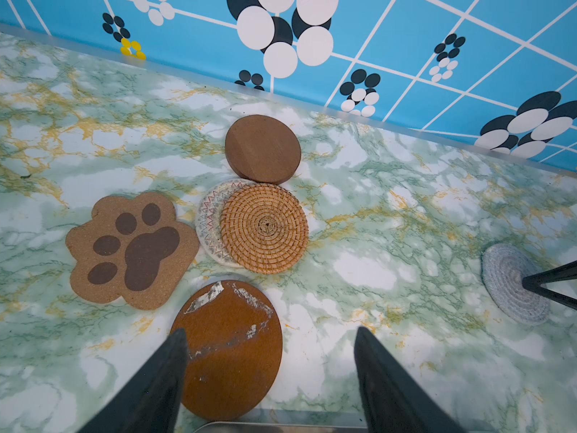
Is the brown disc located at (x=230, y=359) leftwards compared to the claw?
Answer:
Yes.
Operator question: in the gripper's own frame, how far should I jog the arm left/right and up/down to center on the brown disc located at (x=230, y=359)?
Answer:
Left: 0.036 m, down: 0.142 m.
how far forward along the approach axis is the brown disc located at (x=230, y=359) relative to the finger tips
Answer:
About 0.082 m.
